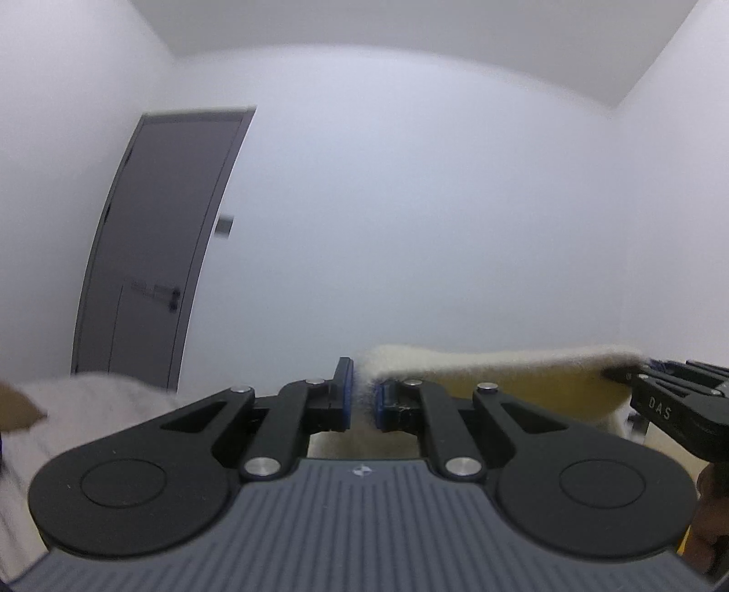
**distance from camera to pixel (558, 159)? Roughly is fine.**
The depth is 56 in.

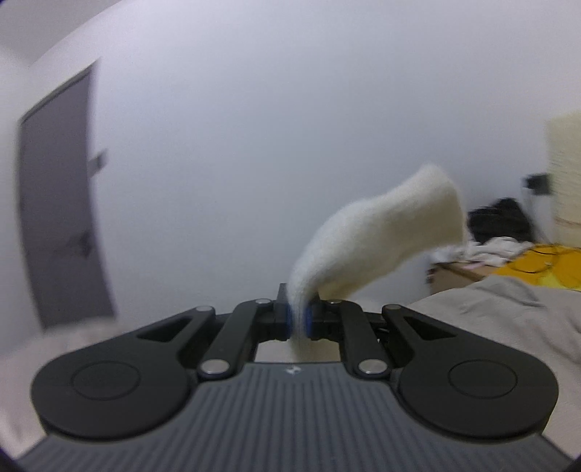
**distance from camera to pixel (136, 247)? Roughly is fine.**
The depth is 44 in.

